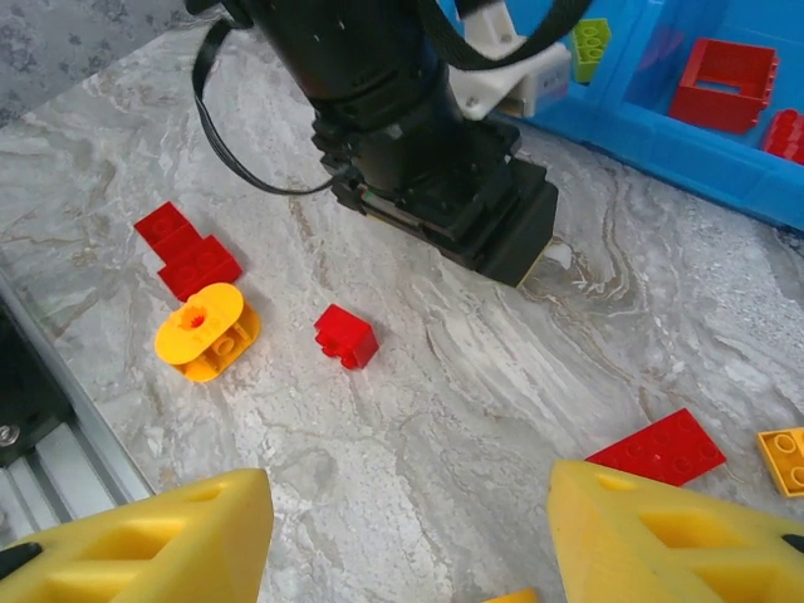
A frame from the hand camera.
The orange lego at (783, 446) stays where it is. Does the blue bin at (616, 113) need to be moved left or right to reach it? right
To reach the blue bin at (616, 113), which way would the red lego at (344, 336) need to slide across the image, right or left? right
Toward the red lego at (344, 336) in the image: is the blue bin at (616, 113) moved up or down? down
in the picture, is the blue bin at (616, 113) down or up relative to the orange lego at (783, 446)? up
